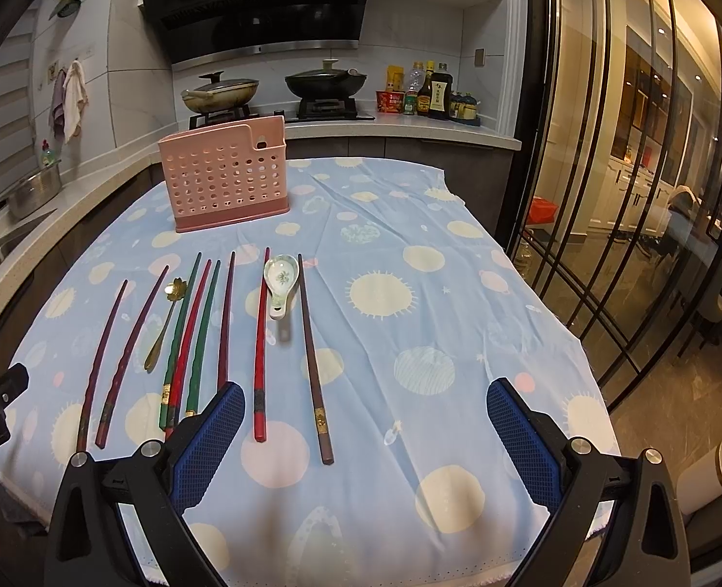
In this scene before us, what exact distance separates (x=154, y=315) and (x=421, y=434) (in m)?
0.276

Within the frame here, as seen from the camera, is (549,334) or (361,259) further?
(361,259)

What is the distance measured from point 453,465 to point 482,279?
0.221 metres

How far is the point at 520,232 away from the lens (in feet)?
3.592

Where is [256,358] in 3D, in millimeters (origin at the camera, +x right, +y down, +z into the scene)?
(-84, 52, 227)

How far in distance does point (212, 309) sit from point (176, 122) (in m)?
1.458

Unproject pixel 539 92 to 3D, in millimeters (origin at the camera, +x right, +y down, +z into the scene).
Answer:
(675, -778, 807)

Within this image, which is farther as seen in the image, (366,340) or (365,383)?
(366,340)

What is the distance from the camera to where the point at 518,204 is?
1098 millimetres

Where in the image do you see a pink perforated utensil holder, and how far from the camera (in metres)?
[224,176], 0.372 metres

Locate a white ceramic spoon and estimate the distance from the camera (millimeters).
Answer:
(280, 285), 299 millimeters

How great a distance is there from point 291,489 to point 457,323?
20.0 cm

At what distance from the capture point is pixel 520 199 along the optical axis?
1.083m

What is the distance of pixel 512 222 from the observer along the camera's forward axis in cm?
114.4

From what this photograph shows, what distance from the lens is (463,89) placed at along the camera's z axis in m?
1.198

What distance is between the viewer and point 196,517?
0.126 meters

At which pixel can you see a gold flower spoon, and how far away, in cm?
[175,290], 28.1 cm

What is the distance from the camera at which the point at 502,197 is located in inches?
42.68

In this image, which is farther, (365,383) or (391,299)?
(391,299)

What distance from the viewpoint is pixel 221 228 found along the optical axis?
15.84 inches
